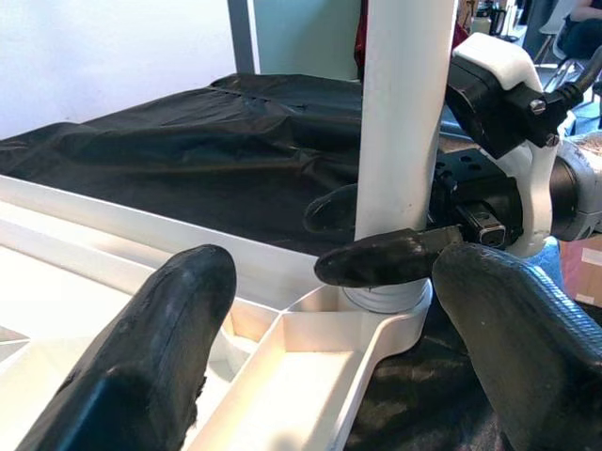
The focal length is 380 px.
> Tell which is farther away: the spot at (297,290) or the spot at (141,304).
spot at (297,290)
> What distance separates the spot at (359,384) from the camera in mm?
175
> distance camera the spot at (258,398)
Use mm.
185
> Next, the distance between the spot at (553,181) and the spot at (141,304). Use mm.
203
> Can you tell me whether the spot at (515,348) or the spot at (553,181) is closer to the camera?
spot at (515,348)
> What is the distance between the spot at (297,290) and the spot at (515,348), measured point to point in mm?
176
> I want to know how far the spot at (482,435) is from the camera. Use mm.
177
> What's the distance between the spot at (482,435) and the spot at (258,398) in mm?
106
